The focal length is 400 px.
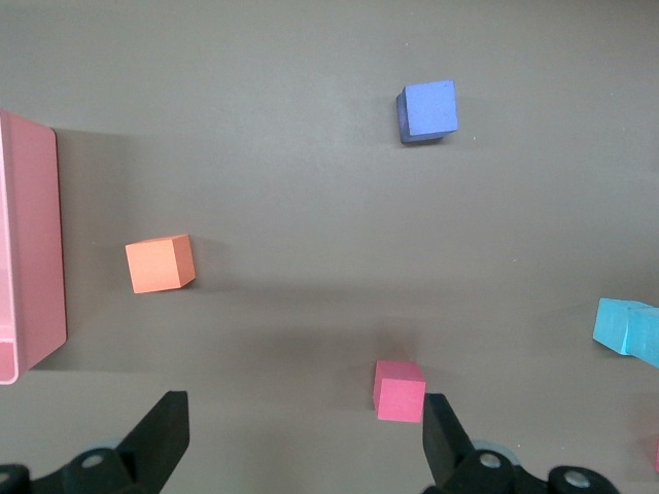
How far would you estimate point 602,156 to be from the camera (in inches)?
21.24

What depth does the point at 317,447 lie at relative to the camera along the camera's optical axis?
1.956ft

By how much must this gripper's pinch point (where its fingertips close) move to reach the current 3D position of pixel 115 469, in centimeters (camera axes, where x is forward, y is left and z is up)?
(-6.2, 4.6, 0.6)

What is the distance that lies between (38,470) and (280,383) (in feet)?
1.276

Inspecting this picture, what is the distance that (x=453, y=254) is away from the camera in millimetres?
556

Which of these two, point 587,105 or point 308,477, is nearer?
point 587,105

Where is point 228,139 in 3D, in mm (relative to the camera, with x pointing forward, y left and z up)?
(529, 139, 149)

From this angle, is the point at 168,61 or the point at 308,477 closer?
the point at 168,61

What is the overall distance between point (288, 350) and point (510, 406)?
0.340 metres

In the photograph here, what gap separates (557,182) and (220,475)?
2.130 feet

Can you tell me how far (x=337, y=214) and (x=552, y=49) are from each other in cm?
35.5

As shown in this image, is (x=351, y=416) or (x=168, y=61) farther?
(x=351, y=416)

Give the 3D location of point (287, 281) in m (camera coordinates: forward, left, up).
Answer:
(0.558, 0.063, -0.042)

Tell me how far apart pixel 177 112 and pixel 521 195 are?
1.562ft

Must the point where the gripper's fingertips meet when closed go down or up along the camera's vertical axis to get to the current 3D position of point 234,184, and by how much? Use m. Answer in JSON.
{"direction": "up", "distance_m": 0.152}

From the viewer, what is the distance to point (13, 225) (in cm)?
44.9

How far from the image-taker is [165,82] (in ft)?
1.696

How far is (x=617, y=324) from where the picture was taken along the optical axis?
0.536 metres

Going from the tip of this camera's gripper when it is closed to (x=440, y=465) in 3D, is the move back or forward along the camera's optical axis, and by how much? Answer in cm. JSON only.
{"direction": "back", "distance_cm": 3.9}

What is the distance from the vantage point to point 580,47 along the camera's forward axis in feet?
1.701

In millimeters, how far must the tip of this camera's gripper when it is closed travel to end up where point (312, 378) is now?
434

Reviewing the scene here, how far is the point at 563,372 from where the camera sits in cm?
58.5

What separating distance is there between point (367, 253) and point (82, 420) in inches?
19.10

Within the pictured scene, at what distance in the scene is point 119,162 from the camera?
531mm

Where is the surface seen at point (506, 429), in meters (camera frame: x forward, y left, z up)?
(0.597, -0.261, -0.269)
